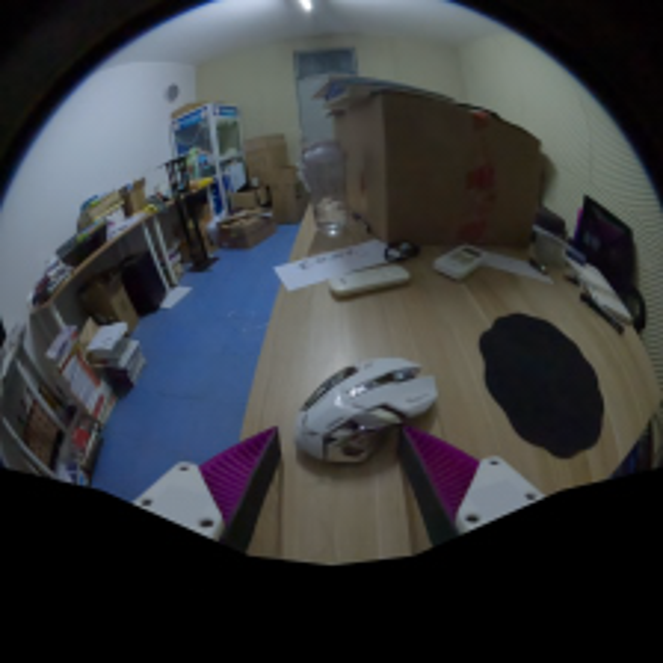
In this photo, of the large cardboard box near 439,164 and the blue floor near 184,341, the more distant one is the blue floor.
The depth of the spot at pixel 398,232 is 17.9 in.
A string stretched from the large cardboard box near 439,164 to the wooden table near 327,341 would measure 14.8 in.
Of the white keyboard near 374,279 and the wooden table near 327,341, nearest the camera position is the wooden table.
The spot at pixel 285,513 is at a depth of 6.1 in.
The range from the camera to the spot at pixel 182,436 is 37.4 in.
As for the spot at pixel 454,208 and the spot at pixel 232,158, the farther away is the spot at pixel 232,158.
The distance between the camera and the spot at pixel 430,300 comes out to 13.3 in.
